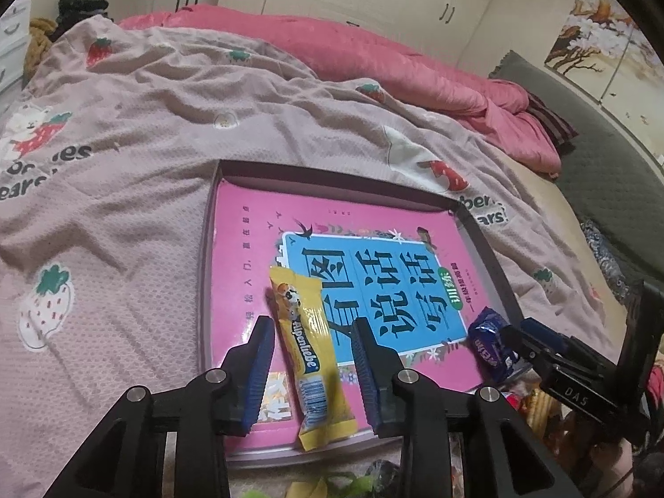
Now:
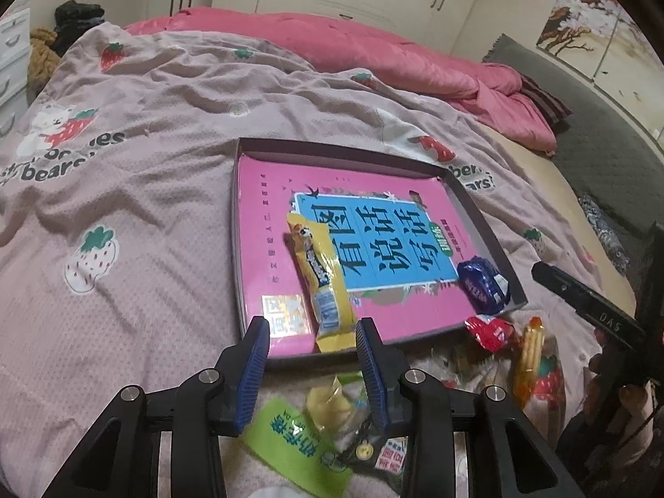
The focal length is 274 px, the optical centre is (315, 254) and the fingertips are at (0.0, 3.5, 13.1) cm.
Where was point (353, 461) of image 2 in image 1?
out of view
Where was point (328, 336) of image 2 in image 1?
[314, 430]
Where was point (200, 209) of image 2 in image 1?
[166, 252]
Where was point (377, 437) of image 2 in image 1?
out of view
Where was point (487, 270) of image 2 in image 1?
[500, 328]
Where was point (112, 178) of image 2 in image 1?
[71, 204]
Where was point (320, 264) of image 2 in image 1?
[308, 342]
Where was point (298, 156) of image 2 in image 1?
[290, 183]
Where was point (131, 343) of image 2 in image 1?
[87, 418]
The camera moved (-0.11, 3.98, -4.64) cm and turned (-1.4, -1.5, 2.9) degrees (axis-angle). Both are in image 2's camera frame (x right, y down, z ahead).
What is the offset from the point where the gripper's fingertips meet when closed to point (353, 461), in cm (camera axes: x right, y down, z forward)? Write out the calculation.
Match in image 1: out of view, so can't triangulate
Depth: about 13.2 cm
Right of the camera: about 2.4 cm
Down from the camera: about 12.8 cm
Offset = (right, down, depth) - fingertips = (2.4, 12.8, 13.2) - (0.0, 3.5, 13.1) = (2.4, 9.3, 0.1) cm
Between the fingers? no
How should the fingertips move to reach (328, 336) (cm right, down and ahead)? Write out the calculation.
Match in image 1: (314, 430)
Lens distortion: too large to triangulate
Depth: about 18.1 cm
Right of the camera: about 0.9 cm
Down from the camera: about 5.6 cm
Offset = (right, down, depth) - fingertips = (0.9, 5.6, 18.1) - (0.0, 3.5, 13.1) = (0.9, 2.1, 5.0) cm
Between the fingers? no
